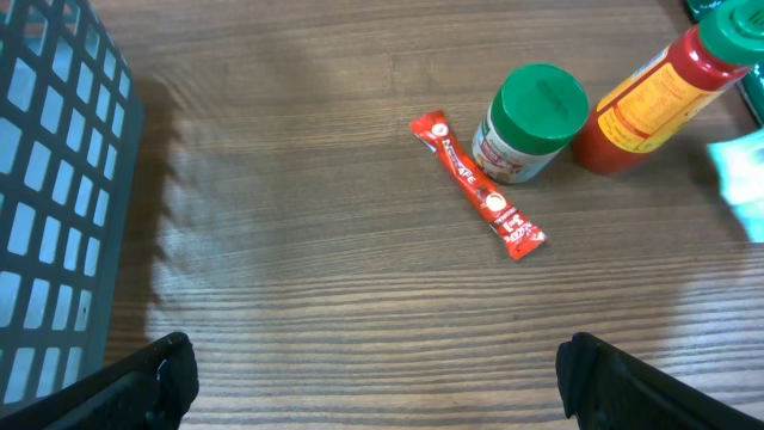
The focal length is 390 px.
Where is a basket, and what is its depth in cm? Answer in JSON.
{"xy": [69, 103], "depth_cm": 24.1}
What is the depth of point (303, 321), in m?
0.309
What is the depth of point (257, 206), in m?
0.338
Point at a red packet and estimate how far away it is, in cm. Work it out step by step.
Position in the image: (521, 234)
Edge pixels: (421, 117), (532, 250)
Size in the image = √((532 − 421)² + (250 − 117)²) = 173 px
Actual size ≈ 15.5 cm
Distance from the camera = focal length × actual size / size in the image = 390 × 15.5 / 173 = 34.9 cm
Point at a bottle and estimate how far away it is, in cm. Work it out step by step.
Position in the image: (648, 108)
Edge pixels: (653, 60), (696, 112)
Size in the image = √((696 − 653)² + (112 − 60)²) = 67 px
Actual size ≈ 4.7 cm
Distance from the camera = focal length × actual size / size in the image = 390 × 4.7 / 67 = 27.4 cm
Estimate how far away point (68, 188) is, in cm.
24.0
